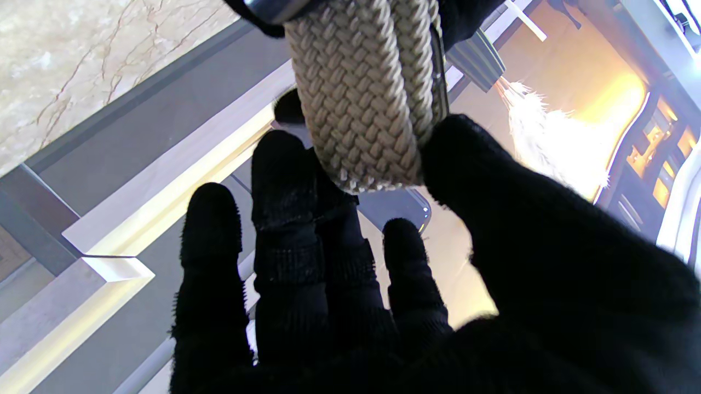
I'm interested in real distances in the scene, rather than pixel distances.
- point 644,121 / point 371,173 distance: 34.9 inches.
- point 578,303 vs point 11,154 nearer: Point 578,303.
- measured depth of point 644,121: 26.3 inches.
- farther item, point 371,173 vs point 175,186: Point 175,186.
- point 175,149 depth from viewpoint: 14.1 inches.
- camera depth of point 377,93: 3.6 inches.
